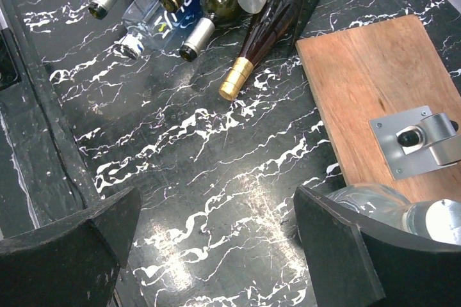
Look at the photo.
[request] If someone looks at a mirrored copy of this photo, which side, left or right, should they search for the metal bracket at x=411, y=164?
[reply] left
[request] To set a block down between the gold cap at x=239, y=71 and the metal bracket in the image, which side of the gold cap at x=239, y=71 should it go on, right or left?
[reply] right
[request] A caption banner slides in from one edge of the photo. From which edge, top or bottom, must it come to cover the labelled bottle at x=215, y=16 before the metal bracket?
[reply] top
